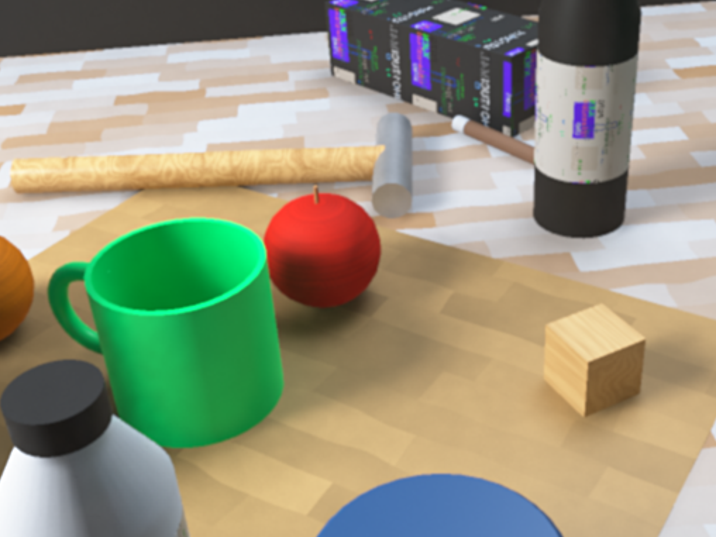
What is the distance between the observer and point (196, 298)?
21.25 inches

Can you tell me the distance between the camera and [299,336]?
0.558 m

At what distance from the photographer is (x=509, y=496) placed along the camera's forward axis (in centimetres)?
27.5

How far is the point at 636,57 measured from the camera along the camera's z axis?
0.571 m

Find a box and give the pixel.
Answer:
(437,54)

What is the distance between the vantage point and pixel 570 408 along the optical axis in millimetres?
491

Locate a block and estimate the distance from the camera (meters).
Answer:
[594, 360], 0.466 meters

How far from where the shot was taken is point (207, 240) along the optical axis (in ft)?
1.703

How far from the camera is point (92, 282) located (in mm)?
478

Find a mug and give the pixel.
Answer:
(188, 351)

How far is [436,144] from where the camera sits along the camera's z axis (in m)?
0.748
